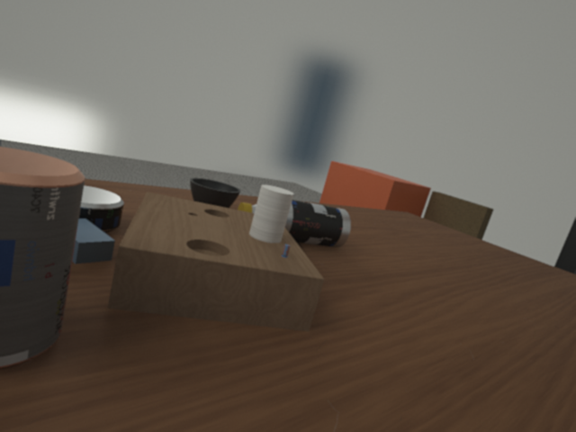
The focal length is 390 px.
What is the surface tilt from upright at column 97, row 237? 89°
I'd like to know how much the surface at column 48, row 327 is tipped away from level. 90°
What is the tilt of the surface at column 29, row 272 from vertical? 0°
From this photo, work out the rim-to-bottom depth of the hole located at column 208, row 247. 0.4 inches
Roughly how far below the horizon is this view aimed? 12°
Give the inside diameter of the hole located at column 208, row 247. 1.5 inches
